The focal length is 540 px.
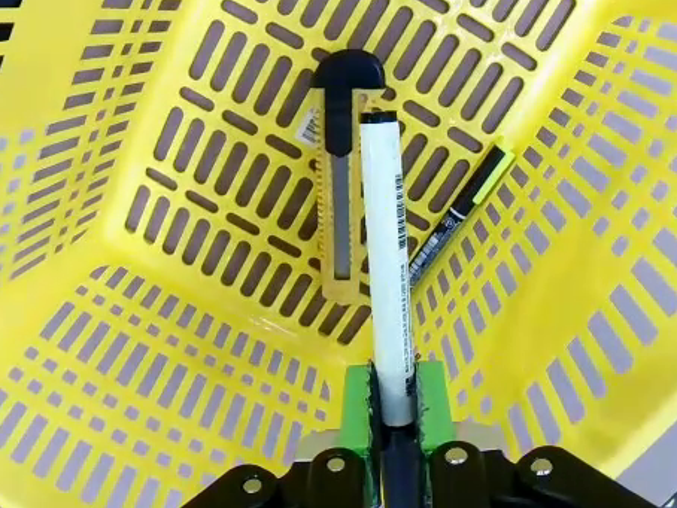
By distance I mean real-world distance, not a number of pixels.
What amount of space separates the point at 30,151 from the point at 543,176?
0.761 feet

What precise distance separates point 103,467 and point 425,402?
0.175 metres

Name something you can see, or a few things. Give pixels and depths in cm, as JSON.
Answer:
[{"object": "yellow-and-black utility knife", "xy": [339, 172], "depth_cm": 28.4}, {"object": "basket", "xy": [109, 97], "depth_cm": 23.9}, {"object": "thin black pen", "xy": [458, 209], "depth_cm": 29.4}, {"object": "white-barrelled black marker", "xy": [386, 261], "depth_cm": 13.1}]

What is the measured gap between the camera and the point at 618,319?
16.3cm

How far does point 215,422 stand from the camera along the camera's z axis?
27.5 cm

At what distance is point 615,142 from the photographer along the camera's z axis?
0.200 m

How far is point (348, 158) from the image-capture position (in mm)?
282

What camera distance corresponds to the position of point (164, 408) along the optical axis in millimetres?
266

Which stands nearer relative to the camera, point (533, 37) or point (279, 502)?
point (279, 502)

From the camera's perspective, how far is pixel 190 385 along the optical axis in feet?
0.931

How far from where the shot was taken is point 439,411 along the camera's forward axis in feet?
0.413

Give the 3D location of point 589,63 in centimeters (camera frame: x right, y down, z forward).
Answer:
(12.6, -9.5, 23.9)

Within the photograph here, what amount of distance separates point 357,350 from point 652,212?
0.220 metres

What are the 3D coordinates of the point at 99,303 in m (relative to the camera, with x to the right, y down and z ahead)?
(-0.138, 0.029, 0.291)

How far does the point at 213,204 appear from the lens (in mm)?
310

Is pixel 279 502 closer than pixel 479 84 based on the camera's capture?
Yes

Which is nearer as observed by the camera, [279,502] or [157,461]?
[279,502]

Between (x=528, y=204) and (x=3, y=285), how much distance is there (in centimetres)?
26.2
